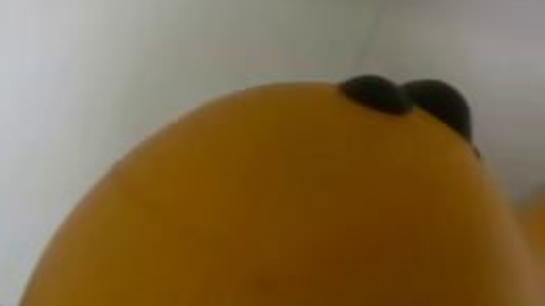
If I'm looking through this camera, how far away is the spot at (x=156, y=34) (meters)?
Its depth is about 0.250 meters.
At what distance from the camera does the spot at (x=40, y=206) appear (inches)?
Around 9.4 inches.
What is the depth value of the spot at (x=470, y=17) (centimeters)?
It's about 20.8 centimeters away.
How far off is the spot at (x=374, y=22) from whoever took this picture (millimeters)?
The depth is 220 millimeters.
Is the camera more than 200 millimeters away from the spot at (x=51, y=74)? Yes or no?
yes
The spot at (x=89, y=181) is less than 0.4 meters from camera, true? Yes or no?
yes
